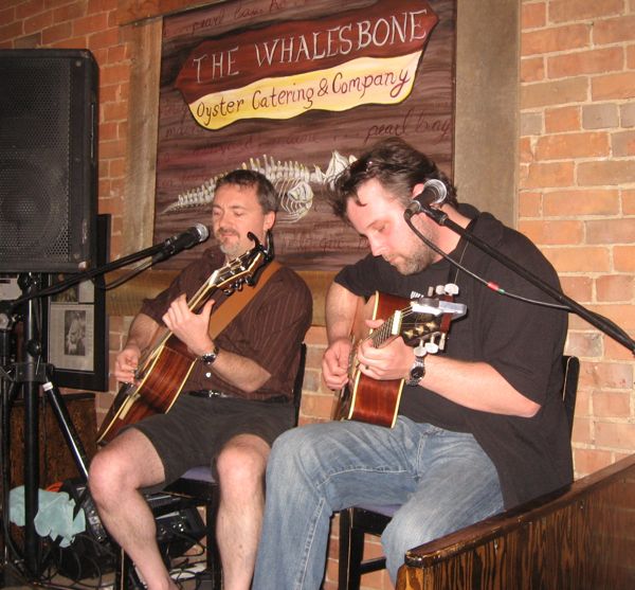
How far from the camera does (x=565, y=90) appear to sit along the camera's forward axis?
8.09 feet

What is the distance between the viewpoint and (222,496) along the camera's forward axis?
7.36ft

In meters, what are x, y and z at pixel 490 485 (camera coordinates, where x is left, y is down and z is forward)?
(-0.45, 0.49, 1.87)

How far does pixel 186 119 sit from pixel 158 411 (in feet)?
4.99

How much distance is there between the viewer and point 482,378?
1.83m

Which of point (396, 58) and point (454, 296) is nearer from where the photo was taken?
point (454, 296)

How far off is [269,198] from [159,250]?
566mm

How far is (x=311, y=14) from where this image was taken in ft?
10.1

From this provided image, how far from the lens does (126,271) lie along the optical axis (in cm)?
359

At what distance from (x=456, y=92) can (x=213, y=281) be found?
1.13 meters

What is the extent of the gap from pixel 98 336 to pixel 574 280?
2366 mm

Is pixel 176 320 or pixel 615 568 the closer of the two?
pixel 615 568

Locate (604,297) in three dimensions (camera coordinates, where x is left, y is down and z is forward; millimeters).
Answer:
(-948, 7, 2385)

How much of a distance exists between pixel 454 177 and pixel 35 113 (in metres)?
1.59

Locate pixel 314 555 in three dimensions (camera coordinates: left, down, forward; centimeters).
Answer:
(1, 68, 188)

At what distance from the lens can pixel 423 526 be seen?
67.0 inches

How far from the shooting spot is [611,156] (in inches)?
93.6

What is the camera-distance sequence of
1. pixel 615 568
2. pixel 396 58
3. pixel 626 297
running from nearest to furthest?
pixel 615 568 → pixel 626 297 → pixel 396 58

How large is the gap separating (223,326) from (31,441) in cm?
84

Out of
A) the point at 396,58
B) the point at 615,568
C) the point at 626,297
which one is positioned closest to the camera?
the point at 615,568

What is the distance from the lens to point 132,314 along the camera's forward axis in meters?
3.54

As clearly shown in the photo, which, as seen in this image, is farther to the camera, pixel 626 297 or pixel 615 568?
pixel 626 297

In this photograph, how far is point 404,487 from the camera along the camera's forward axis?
2.06 metres
